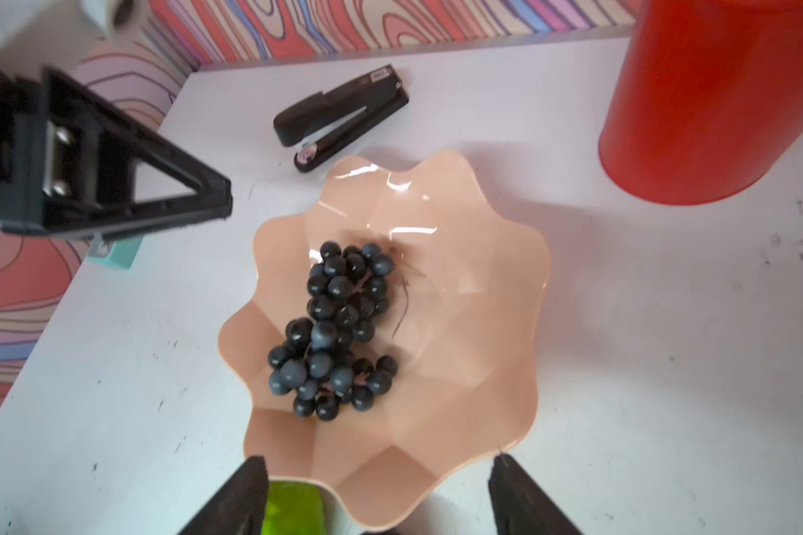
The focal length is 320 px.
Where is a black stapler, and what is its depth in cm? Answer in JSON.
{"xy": [321, 123], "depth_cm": 35.9}
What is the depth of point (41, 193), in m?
0.134
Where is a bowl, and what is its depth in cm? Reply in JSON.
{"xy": [469, 280], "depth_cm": 25.5}
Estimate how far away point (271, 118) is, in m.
0.467
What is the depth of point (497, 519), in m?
0.091
